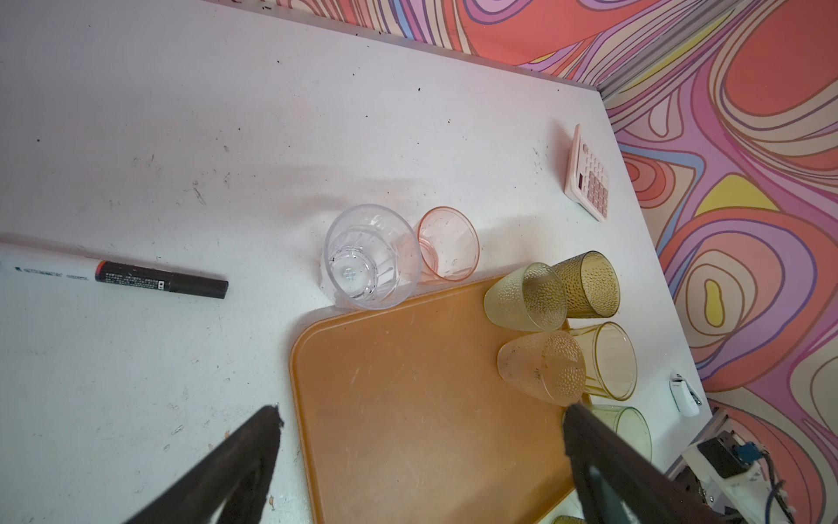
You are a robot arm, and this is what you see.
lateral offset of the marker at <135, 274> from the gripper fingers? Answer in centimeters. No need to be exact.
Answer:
Approximately 22 centimeters to the left.
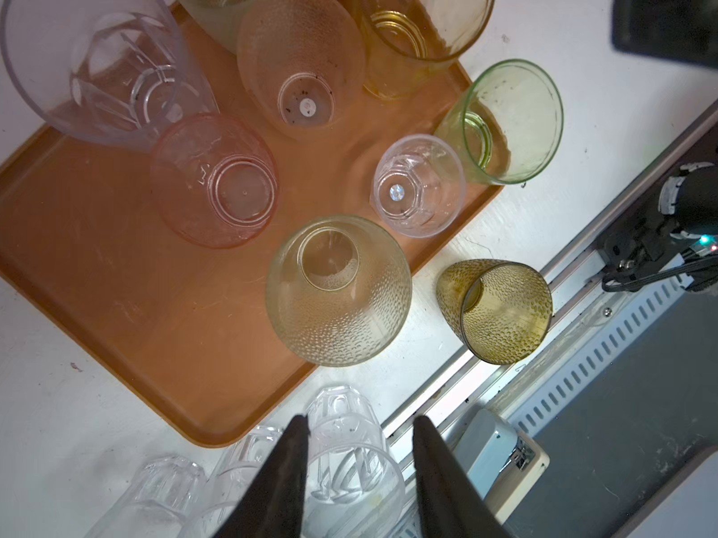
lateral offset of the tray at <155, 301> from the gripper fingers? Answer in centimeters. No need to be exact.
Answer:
Approximately 17 centimeters to the left.
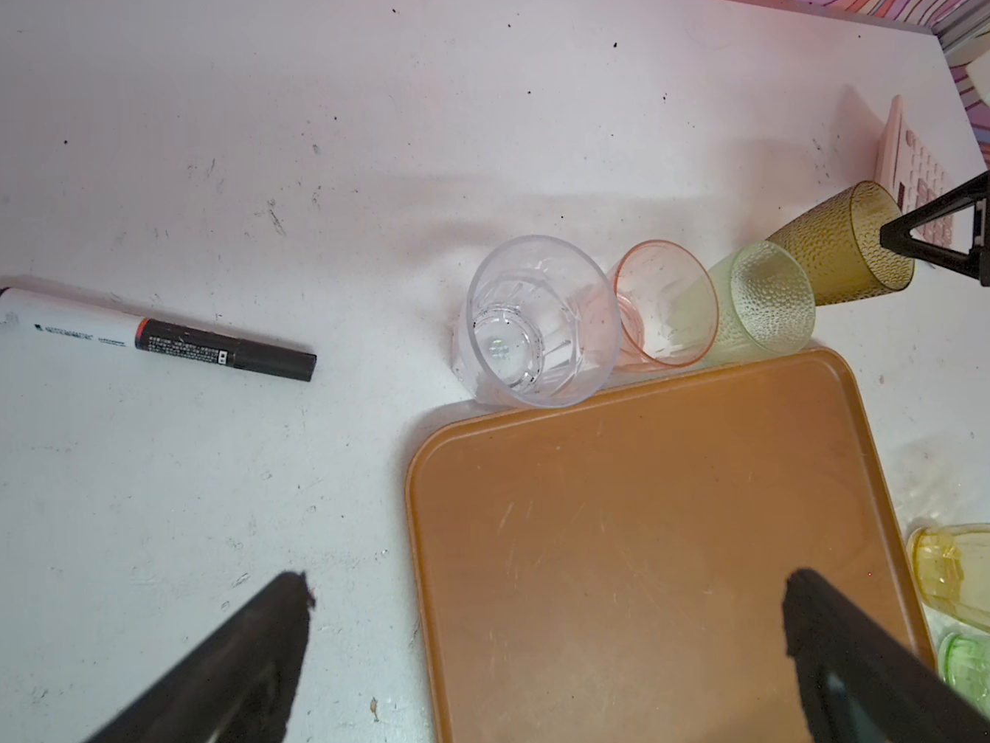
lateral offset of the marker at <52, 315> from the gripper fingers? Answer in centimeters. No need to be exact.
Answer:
Approximately 23 centimeters to the left.
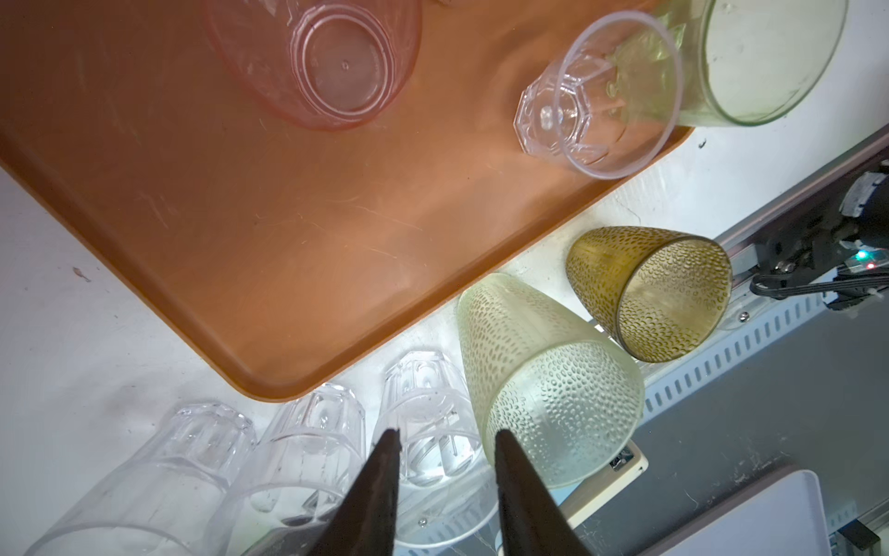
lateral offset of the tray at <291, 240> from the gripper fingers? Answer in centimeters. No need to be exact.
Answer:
Approximately 10 centimeters to the left.
